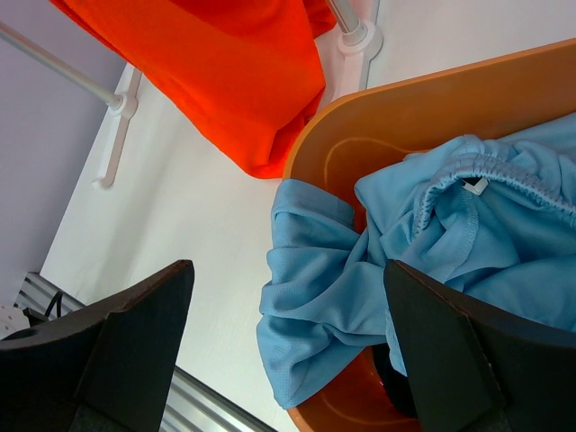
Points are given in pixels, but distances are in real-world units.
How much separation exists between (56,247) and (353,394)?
72.6cm

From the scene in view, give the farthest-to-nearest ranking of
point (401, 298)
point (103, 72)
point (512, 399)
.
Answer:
point (103, 72), point (401, 298), point (512, 399)

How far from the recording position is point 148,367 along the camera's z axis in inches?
4.05

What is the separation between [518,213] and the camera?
0.839 ft

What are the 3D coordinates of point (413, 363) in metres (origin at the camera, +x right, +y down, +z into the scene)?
(0.040, 0.047, 0.116)

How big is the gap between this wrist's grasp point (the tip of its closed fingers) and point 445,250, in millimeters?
136

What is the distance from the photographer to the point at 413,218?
11.78 inches

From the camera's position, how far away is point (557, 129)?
278 millimetres

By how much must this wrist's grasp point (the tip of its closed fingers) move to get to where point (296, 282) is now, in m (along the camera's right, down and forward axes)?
(0.005, 0.028, 0.119)

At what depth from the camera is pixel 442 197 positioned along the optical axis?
26.1 centimetres

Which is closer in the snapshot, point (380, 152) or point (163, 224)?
point (380, 152)

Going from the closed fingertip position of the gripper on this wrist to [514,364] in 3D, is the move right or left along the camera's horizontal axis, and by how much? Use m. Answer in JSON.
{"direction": "right", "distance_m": 0.042}

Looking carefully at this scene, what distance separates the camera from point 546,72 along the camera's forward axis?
0.246 metres

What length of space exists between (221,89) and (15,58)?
22.98 inches

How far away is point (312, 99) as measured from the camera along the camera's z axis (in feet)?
1.535

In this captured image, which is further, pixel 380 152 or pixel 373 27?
pixel 373 27

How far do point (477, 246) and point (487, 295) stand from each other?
3.4cm

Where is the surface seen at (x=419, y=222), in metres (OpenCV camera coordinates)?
(0.092, 0.002, 0.254)

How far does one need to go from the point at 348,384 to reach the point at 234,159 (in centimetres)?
28.9

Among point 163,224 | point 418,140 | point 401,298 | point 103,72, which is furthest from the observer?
point 103,72

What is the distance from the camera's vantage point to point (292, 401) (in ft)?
0.798

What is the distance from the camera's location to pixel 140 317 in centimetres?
9.8

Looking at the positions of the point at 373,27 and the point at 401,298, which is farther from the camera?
the point at 373,27

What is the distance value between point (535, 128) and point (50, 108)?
85.3 centimetres

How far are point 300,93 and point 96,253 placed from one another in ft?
1.651

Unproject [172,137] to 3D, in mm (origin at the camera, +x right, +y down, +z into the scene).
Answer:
(-223, -154, 655)

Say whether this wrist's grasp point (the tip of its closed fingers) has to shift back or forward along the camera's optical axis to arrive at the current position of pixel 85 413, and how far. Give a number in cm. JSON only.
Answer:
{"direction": "back", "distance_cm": 7.6}
